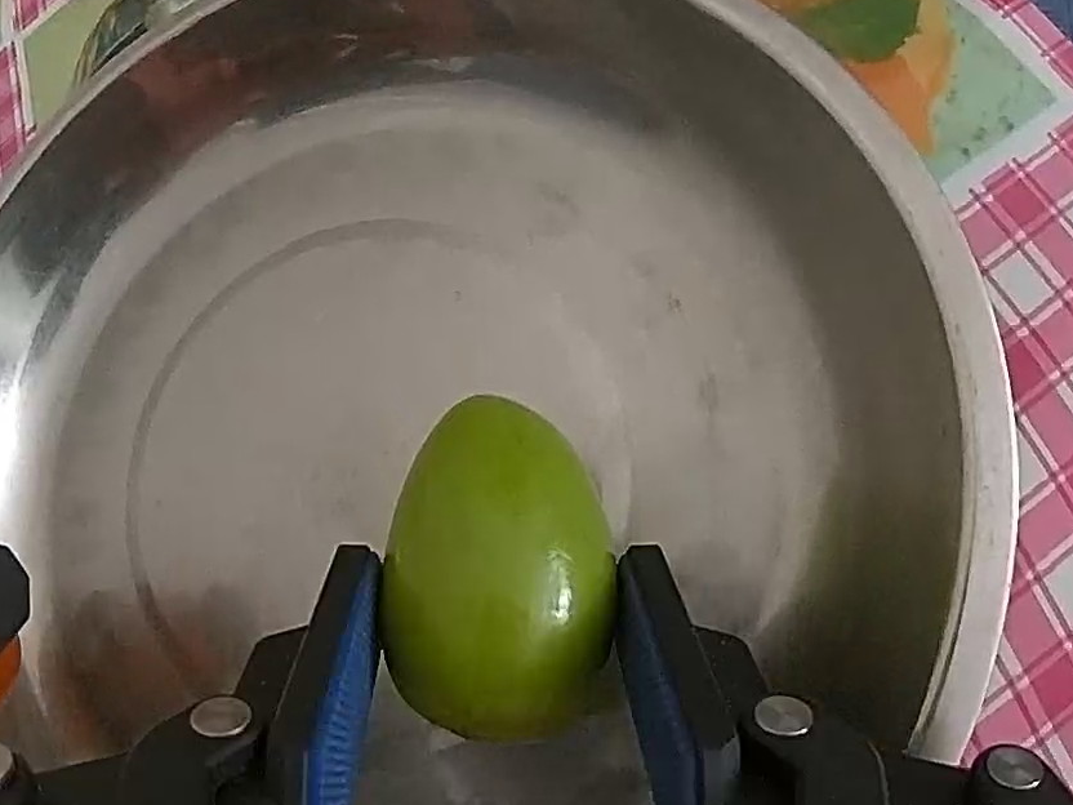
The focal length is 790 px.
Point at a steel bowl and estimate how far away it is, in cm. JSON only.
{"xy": [404, 174], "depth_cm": 17.5}
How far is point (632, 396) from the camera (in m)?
0.15
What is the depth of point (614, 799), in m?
0.12
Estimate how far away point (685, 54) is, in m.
0.14
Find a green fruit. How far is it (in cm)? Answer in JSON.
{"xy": [497, 587], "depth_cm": 10.5}
